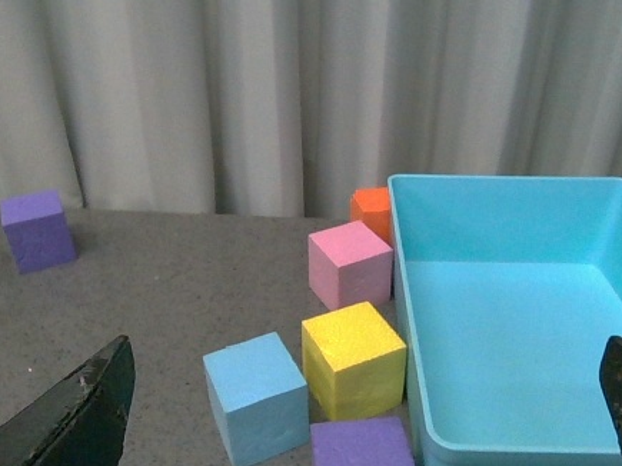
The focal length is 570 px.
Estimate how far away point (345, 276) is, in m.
0.515
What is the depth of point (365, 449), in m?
0.346
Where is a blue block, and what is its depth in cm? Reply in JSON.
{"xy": [256, 385], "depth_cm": 38.9}
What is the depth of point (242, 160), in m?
0.700
